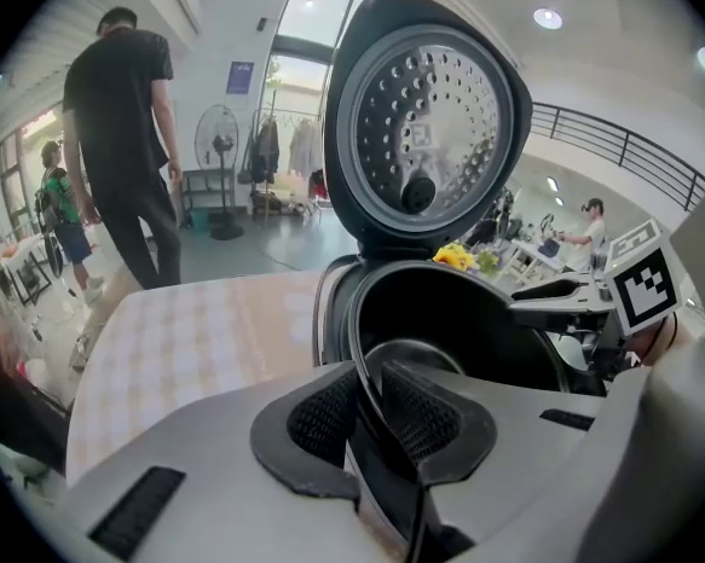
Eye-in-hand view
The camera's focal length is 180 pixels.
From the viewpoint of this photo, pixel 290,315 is 0.38 m away.
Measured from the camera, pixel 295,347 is 0.33 m away.
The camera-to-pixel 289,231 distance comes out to 2.36 m.
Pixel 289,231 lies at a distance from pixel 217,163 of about 1.37 m.
